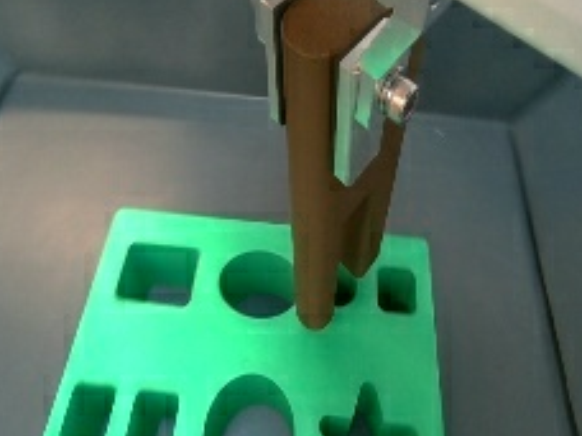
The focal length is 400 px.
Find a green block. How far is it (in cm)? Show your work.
Location: (172, 345)
Edge pixels: (65, 373), (437, 373)
Apparent size = 437 - 65 = 372 px
Physical size ≈ 23.1 cm
Depth = focal length * physical size / apparent size = 400 * 23.1 / 372 = 24.8 cm
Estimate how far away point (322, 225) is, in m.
0.16
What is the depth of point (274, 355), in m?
0.25
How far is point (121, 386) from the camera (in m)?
0.24
